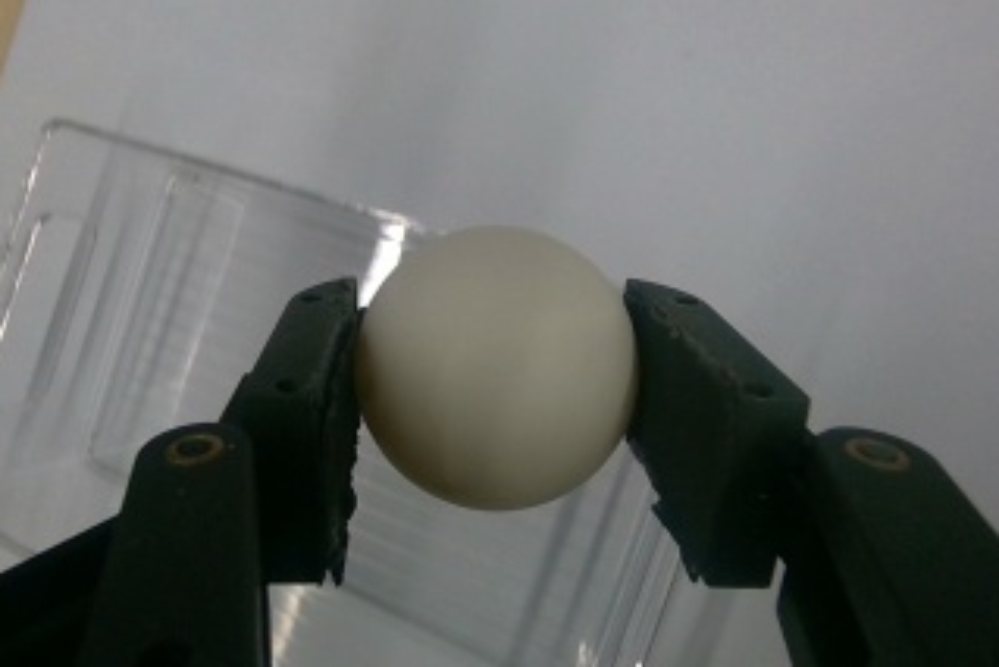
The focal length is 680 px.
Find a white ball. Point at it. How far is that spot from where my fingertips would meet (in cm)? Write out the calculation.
Where the fingertips would meet: at (490, 336), depth ≈ 11.4 cm
White ball: at (493, 336), depth ≈ 7.9 cm
Ahead = object depth - fingertip depth = 7.9 - 11.4 = -3.5 cm
Right of the fingertips ≈ -0.3 cm
Down from the fingertips ≈ -0.2 cm
Straight-line distance = √(ahead² + right² + down²) = √((-3.5)² + (-0.3)² + (-0.2)²) = 3.5 cm
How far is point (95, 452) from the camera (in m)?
0.338
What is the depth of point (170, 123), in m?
0.337
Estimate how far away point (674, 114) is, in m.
0.272
